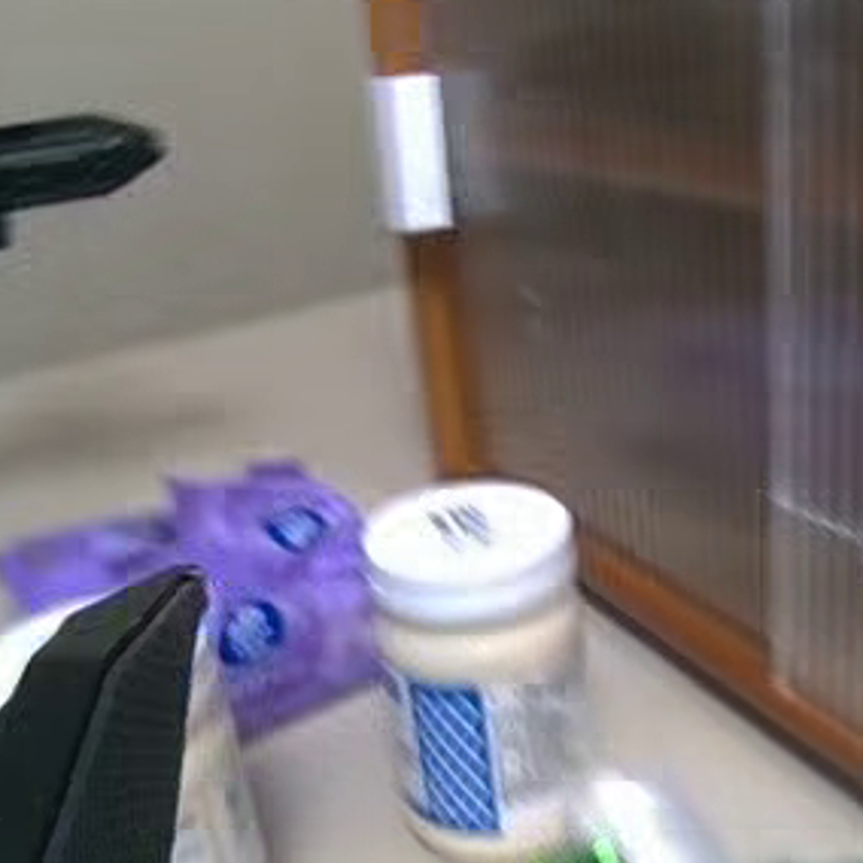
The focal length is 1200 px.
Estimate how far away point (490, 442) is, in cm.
48.8
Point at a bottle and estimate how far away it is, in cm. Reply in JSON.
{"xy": [472, 560], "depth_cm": 29.6}
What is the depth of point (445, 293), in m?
0.48
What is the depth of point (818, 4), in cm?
26.1
